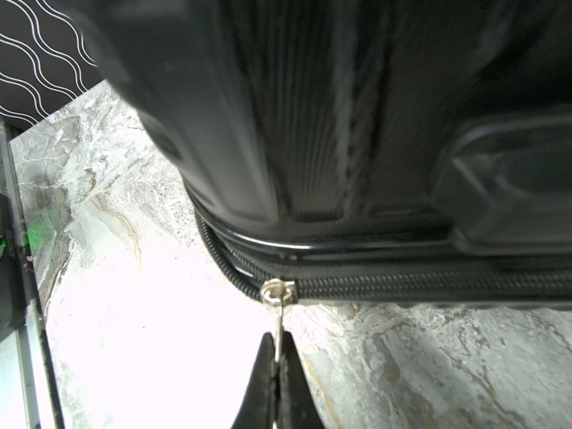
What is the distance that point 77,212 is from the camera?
0.28 m

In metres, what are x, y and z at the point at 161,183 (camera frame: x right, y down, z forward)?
(-0.144, -0.033, 0.275)

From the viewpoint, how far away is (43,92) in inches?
16.92

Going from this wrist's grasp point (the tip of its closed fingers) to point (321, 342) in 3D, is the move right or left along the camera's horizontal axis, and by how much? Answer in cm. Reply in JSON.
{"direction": "right", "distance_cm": 2.6}

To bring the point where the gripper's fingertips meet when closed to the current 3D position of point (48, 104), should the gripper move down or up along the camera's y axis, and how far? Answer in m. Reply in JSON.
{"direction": "up", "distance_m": 0.240}

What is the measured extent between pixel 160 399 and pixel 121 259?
127 millimetres

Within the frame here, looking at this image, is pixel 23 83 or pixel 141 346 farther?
pixel 23 83

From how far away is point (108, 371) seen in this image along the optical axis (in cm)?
18.8

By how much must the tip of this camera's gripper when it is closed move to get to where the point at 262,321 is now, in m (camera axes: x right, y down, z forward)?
(-0.018, 0.027, 0.091)

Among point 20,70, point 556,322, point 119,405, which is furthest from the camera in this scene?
point 20,70

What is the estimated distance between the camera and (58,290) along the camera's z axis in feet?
0.76

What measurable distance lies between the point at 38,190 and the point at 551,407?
52.0cm

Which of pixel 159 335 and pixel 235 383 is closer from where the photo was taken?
pixel 235 383

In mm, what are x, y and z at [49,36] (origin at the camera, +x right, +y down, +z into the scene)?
(-409, -287, 406)

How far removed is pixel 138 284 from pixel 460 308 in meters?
0.26

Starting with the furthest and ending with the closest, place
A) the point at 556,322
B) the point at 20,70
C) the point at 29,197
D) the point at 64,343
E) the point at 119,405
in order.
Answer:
the point at 20,70, the point at 29,197, the point at 64,343, the point at 119,405, the point at 556,322

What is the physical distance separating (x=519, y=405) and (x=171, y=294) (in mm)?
248

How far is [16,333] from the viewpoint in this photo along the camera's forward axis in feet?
0.71

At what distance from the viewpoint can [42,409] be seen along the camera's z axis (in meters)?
0.18

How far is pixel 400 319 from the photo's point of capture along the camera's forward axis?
17.2 centimetres

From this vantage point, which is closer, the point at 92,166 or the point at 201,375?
the point at 201,375

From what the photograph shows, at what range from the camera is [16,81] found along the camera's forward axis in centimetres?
40.4

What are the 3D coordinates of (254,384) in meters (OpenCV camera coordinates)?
(-0.009, 0.044, 0.066)

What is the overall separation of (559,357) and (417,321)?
3.01 inches

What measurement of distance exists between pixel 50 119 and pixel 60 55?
131mm

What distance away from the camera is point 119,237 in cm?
24.9

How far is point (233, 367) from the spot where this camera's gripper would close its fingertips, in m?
0.10
